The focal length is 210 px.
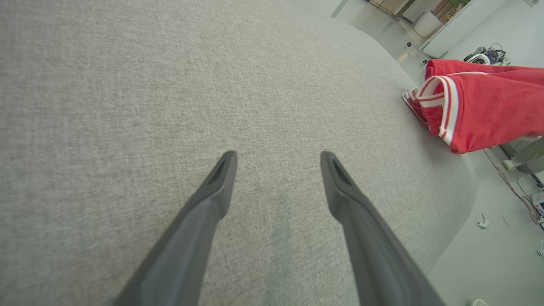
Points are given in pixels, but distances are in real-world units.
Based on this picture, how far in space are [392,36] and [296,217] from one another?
10.832ft

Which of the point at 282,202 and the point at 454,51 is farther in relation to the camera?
the point at 454,51

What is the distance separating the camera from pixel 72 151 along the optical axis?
8.6cm

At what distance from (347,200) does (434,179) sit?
0.274 metres

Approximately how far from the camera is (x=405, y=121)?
290 millimetres

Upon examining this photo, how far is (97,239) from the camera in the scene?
0.260 ft

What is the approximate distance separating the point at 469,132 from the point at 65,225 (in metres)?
0.432

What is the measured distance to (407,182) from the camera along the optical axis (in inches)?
8.90

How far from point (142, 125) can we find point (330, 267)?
140 mm

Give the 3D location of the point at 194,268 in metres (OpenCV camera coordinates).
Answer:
(-0.023, 0.036, 0.061)

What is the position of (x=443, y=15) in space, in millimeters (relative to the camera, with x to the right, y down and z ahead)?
(2673, -2056, 3058)

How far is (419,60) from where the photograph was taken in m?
2.603

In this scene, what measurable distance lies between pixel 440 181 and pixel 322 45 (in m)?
0.250

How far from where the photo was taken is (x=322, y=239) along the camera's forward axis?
5.37 inches

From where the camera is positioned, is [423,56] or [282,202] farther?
[423,56]

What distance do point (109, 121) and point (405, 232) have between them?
0.810 feet

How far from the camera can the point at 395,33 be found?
2.794 meters

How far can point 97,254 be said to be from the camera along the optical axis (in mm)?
78

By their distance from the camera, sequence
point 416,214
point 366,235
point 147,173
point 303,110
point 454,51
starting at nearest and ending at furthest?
point 366,235 < point 147,173 < point 303,110 < point 416,214 < point 454,51

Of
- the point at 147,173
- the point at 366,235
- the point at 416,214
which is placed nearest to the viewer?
the point at 366,235

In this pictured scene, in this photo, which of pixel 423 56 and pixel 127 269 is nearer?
pixel 127 269

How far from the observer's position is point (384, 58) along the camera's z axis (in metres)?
0.432

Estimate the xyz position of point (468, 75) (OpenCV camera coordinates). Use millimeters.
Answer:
(283, -103, 285)
